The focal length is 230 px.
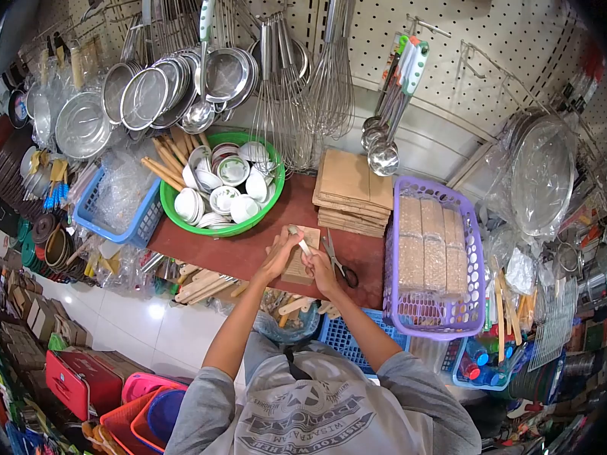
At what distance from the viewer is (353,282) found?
62.9cm

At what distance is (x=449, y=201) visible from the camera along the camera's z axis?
2.216 ft

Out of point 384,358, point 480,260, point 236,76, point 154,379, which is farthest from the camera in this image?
point 154,379

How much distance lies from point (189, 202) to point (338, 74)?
1.544 ft

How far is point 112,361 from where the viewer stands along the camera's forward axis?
34.88 inches

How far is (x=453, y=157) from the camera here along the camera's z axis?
59.8 centimetres

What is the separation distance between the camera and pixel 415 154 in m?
0.649

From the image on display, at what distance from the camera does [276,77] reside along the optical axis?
360 mm

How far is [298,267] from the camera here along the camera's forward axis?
0.549 meters

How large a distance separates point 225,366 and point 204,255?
34.2 centimetres

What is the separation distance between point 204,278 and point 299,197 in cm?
56.8

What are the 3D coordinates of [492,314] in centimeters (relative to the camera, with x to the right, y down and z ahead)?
(66.5, 29.9, 57.1)

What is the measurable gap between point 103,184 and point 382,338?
2.935 feet

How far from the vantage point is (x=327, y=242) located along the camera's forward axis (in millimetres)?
677

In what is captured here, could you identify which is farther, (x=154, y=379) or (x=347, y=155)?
(x=154, y=379)

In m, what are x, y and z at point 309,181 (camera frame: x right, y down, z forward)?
(0.019, -0.151, 0.763)

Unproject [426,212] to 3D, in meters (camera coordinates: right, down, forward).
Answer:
(0.379, -0.046, 0.647)

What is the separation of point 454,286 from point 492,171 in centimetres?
32.9

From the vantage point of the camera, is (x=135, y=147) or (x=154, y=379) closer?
(x=135, y=147)

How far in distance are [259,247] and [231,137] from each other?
354 millimetres

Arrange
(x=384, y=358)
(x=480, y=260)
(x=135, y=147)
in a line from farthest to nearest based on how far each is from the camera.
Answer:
(x=135, y=147), (x=480, y=260), (x=384, y=358)

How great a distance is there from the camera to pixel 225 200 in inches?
24.50
